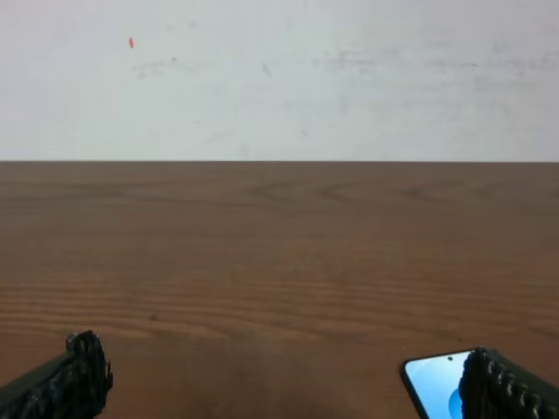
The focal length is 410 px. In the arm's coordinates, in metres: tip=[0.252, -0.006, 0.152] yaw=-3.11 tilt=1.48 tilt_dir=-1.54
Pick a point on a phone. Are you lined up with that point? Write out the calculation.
Phone: at (430, 373)
Where the gripper would land if lowered straight down: below the image
Offset right in the image ≈ 0.102 m
Offset up in the image ≈ 0.126 m
Image right, in the arm's axes = (cos(yaw), sin(yaw)) = (cos(-3.11), sin(-3.11)) = (-1.000, -0.032)
Image up, in the arm's axes = (-sin(yaw), cos(yaw)) = (0.032, -1.000)
Move = offset right · image right + offset up · image up = 0.102 · (-1.000, -0.032) + 0.126 · (0.032, -1.000) = (-0.098, -0.129) m
Target = tip + move = (0.252, -0.006) + (-0.098, -0.129) = (0.154, -0.135) m
Distance to move = √((-0.098)² + (-0.129)²) = 0.162 m
Lined up (within 0.02 m)? 0.162 ≥ 0.02, so no
